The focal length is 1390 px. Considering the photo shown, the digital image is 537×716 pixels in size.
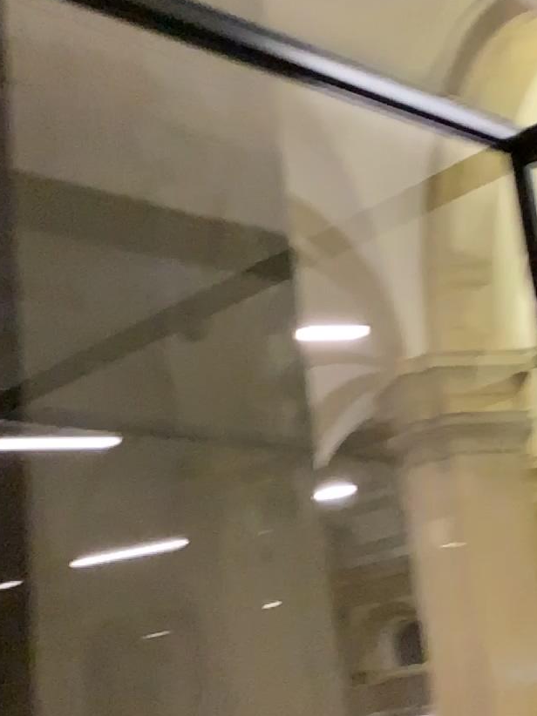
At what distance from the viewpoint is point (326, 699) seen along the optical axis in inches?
119

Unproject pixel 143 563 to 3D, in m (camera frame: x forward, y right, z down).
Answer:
(2.83, -0.25, 0.41)

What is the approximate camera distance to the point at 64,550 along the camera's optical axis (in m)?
2.84

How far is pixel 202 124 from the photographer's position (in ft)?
10.8

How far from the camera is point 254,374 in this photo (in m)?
3.20

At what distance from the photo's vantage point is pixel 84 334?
3.03 metres

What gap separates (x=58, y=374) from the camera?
2.97 m

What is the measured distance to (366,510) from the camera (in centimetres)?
319

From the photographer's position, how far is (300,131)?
345cm

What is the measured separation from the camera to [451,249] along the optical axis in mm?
3503
